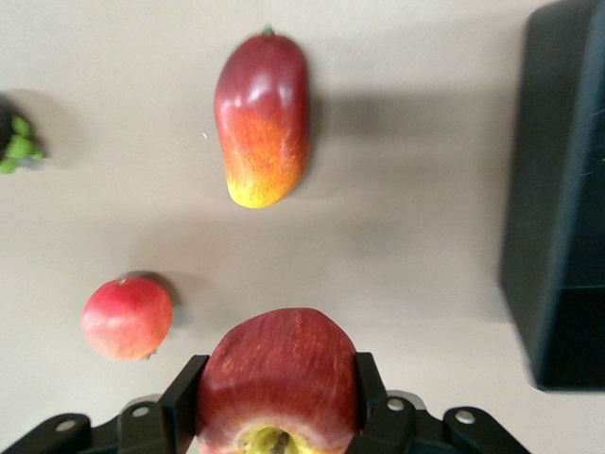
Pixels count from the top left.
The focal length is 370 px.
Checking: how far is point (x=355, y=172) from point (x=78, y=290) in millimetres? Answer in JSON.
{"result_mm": 323}
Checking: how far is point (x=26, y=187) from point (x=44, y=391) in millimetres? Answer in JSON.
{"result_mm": 312}
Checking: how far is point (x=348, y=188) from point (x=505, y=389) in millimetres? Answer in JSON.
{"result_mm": 281}
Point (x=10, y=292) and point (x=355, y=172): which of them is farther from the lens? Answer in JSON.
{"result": "point (x=10, y=292)"}
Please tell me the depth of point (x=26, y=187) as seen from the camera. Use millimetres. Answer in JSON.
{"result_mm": 339}
